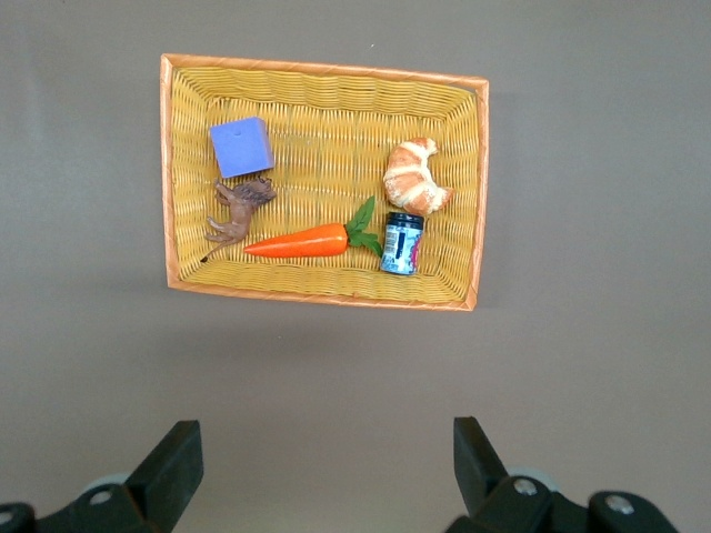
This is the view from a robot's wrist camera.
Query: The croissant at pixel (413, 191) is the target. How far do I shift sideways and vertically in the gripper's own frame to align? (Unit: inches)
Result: Right: 3.4 in, then up: 4.4 in.
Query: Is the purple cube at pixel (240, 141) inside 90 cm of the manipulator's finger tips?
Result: Yep.
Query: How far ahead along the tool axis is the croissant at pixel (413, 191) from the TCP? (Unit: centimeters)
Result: 40.0 cm.
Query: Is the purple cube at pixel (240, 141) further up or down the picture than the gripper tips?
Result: Up.
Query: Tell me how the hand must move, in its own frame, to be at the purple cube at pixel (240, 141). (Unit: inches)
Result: Left: 5.1 in, then up: 6.7 in, then forward: 15.0 in.
